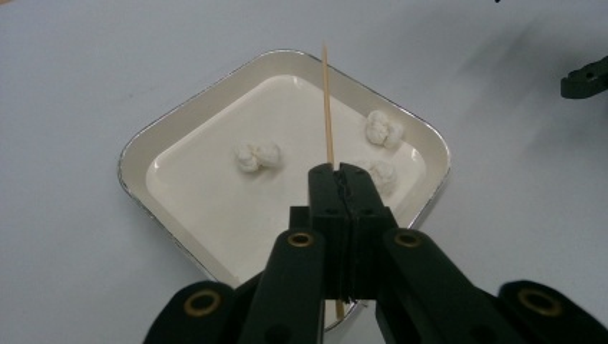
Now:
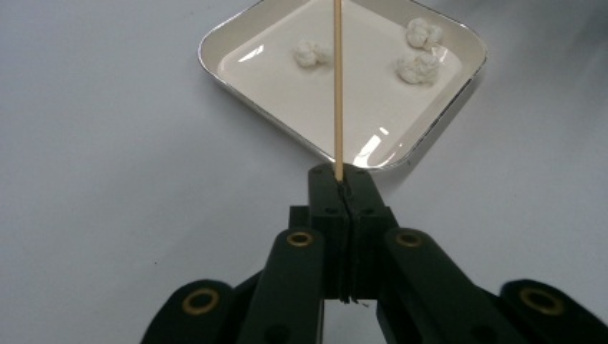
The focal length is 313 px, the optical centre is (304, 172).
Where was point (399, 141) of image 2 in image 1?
hidden
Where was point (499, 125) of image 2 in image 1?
[466, 249]
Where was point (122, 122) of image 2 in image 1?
[19, 249]
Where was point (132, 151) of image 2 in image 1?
[23, 292]
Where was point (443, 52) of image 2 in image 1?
[406, 150]
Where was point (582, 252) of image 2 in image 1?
out of view
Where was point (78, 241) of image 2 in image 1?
out of view
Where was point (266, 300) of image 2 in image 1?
on the gripper
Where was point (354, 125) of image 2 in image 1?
hidden
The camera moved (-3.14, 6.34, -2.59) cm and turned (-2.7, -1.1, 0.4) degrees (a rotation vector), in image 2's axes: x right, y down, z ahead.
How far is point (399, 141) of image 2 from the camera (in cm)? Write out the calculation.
Match in image 1: hidden, so can't triangulate
Depth by eye ≈ 18.5 cm
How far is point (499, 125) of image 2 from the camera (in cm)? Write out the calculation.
Match in image 1: (466, 249)
Lens distortion: small
Without the rotation = (466, 249) rotated by (2.7, 1.1, -0.4) degrees = (472, 233)
Parallax in y = 233 - 125 = 108 px
Pixels from centre = 233 - 172 = 61 px
Depth = (focal length · move down - pixels from centre · move ahead) / parallax = (313 · 6.34 - 61 · (-2.59)) / 108 = (1984.42 - (-157.99)) / 108 = 2142.41 / 108 = 19.8 cm
